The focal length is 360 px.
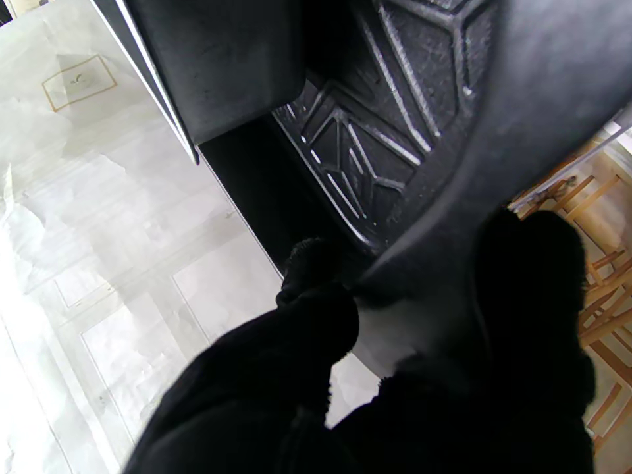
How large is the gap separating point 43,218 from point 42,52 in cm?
37.9

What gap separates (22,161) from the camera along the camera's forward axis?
2.306ft

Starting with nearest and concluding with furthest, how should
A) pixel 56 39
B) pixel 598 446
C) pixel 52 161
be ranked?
pixel 598 446, pixel 52 161, pixel 56 39

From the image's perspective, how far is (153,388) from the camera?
546 mm

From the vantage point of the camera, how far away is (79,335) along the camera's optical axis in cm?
58.0

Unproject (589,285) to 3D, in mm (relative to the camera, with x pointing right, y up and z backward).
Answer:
(488, -86, -608)

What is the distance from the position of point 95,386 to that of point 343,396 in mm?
380

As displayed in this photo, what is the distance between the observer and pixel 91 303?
594 mm

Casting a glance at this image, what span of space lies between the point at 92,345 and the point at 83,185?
0.940 feet

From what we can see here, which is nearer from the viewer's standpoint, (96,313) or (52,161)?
(96,313)

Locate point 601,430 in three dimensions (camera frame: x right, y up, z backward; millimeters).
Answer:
(471, -319, -549)

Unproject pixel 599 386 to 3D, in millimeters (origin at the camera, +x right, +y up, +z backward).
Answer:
(483, -253, -571)

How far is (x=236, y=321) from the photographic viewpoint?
56.8 centimetres

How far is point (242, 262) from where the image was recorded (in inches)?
23.60

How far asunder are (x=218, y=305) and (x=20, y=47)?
709 mm

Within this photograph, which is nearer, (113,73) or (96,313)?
(96,313)

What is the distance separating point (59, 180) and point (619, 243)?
1011 millimetres

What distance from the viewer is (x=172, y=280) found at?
0.59m

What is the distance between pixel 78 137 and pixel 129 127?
0.10 m

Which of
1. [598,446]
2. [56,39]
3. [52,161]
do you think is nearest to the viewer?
[598,446]

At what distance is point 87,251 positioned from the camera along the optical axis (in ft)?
2.04

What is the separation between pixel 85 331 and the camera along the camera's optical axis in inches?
22.88

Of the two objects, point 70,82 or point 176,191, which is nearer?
point 176,191
